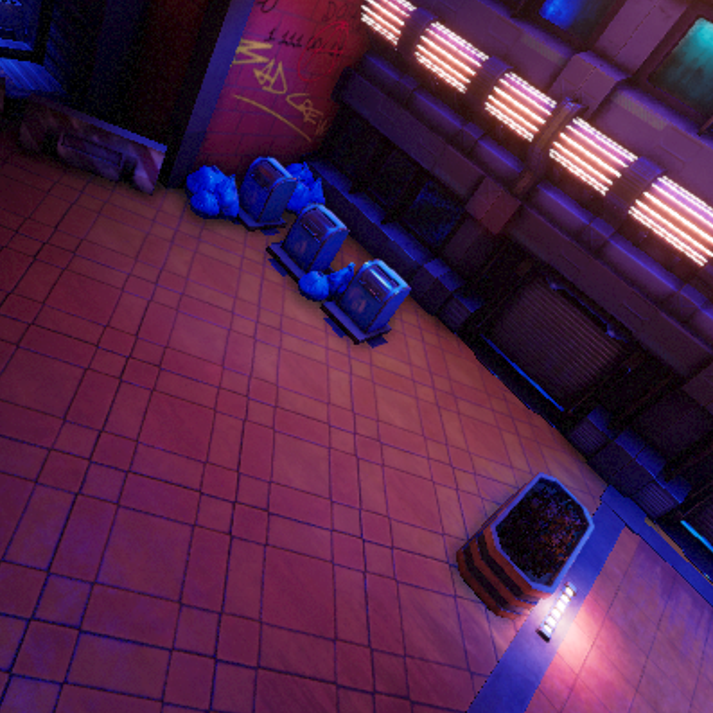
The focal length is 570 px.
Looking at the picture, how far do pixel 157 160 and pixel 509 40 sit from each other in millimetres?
6872

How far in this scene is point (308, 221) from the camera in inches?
432

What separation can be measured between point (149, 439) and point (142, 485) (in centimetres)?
67

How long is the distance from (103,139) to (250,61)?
313cm

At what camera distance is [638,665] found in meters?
8.63

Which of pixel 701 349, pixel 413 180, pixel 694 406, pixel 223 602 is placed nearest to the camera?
pixel 223 602

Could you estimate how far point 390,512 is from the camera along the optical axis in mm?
8178

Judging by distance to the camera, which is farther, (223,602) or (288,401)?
(288,401)

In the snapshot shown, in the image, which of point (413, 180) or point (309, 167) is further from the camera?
point (309, 167)

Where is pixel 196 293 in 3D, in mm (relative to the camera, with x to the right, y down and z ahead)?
(-2697, -1061, 9298)

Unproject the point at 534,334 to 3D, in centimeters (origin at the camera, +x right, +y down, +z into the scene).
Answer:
(359, -48, 1236)

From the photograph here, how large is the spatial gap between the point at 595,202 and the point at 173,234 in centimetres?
776

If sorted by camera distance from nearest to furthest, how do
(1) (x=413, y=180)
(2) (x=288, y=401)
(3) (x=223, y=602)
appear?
1. (3) (x=223, y=602)
2. (2) (x=288, y=401)
3. (1) (x=413, y=180)

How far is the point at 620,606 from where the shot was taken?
9306 mm

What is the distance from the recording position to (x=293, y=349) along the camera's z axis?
9584mm

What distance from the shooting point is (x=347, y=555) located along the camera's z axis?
730cm

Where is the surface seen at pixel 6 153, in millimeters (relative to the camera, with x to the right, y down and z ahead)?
(-6165, -3569, 9298)

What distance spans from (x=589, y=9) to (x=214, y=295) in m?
8.36

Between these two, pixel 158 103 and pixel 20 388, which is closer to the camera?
pixel 20 388

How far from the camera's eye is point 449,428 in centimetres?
1026

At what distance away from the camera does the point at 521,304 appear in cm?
1235

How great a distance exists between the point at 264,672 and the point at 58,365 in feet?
14.1

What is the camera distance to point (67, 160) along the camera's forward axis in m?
9.91
